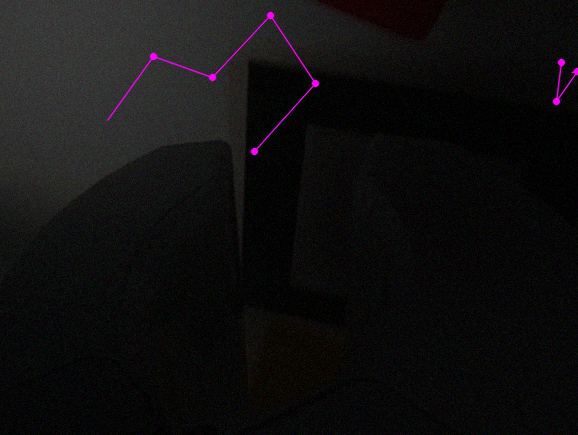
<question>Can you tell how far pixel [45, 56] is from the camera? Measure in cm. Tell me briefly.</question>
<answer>Roughly 19.3 cm.</answer>
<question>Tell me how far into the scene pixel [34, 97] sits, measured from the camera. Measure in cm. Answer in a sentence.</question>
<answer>It's about 20.5 cm away.</answer>
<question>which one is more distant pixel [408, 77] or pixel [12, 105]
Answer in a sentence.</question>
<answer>I'd go with pixel [12, 105].</answer>
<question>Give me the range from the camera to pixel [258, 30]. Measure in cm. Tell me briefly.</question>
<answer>About 17.3 cm.</answer>
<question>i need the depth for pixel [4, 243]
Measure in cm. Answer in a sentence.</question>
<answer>It's about 26.1 cm away.</answer>
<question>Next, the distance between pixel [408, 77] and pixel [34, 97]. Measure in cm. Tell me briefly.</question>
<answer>Straight line: 11.8 cm.</answer>
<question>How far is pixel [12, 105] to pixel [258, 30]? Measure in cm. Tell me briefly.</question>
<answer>9.2 cm or so.</answer>
